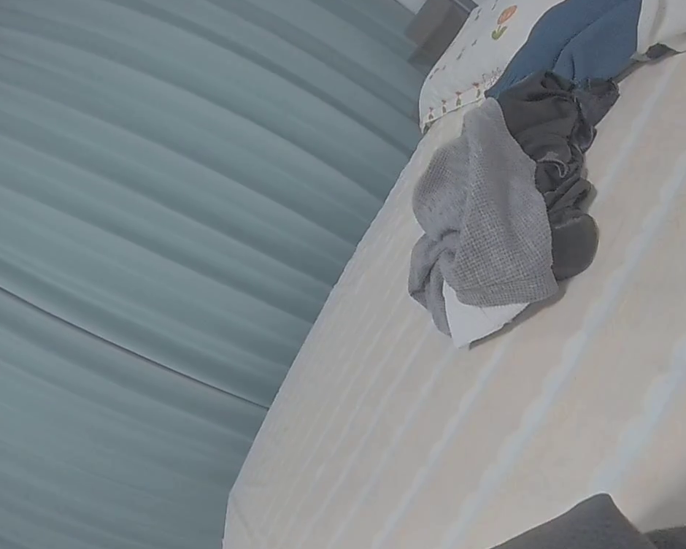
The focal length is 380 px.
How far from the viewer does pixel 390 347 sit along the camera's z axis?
54.7 cm

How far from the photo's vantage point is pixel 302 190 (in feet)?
5.089

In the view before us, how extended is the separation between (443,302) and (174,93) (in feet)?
4.893

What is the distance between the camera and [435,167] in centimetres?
36.3

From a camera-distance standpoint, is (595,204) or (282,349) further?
(282,349)

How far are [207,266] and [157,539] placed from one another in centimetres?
156.5

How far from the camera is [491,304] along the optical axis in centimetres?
29.5

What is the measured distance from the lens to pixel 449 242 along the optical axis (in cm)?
33.0

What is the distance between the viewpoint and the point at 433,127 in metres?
1.198

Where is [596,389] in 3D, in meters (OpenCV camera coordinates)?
(0.157, 0.065, 0.193)

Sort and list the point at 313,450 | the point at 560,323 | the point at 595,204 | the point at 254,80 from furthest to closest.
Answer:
the point at 254,80 > the point at 313,450 > the point at 595,204 > the point at 560,323

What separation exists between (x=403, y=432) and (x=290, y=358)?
130.0cm

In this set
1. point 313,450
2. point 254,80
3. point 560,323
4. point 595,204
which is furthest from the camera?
point 254,80

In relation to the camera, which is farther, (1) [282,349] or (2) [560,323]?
(1) [282,349]

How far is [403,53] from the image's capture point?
5.096 ft

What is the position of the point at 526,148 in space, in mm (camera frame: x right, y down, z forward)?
(165, -127, 336)

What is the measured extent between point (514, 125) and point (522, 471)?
12.28 inches

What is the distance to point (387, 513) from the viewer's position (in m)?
0.324

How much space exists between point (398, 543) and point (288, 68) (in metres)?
1.618

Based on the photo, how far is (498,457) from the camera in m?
0.236

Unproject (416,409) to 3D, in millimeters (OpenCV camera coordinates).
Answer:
(76, 142, 379)

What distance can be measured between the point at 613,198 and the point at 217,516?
2.187 meters

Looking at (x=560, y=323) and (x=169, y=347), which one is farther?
(x=169, y=347)
